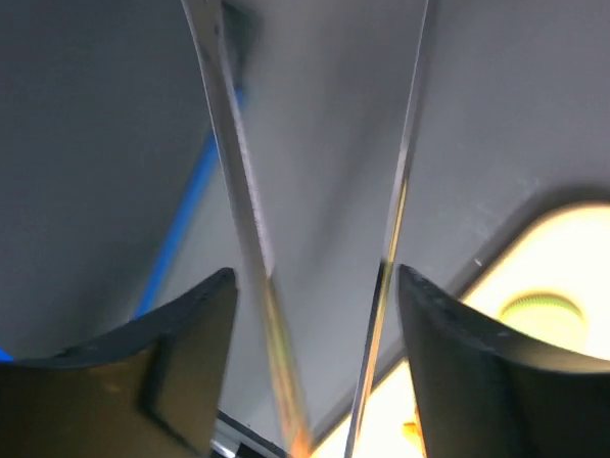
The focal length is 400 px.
please estimate depth for the spot at (329, 373)
Report lengths in cm.
27.9
Give the depth of the spot at (121, 100) relative to the camera. Report lengths in cm.
22.7
How far does the spot at (130, 365) lie from the point of view of this shot (cm)?
6.7
Distance of the spot at (404, 314) from the lens (cm)?
13.4
What's the distance to the spot at (300, 428) from the camera position (cm)?
31.1
